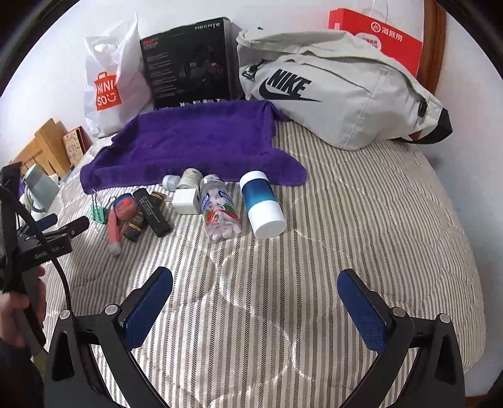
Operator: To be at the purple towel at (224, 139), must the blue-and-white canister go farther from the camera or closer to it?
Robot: farther
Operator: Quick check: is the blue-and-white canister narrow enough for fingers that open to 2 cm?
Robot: nope
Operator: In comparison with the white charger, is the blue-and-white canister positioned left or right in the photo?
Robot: right
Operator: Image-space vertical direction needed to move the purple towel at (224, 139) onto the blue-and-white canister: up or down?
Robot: down
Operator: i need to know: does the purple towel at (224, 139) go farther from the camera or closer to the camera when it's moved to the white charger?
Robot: closer
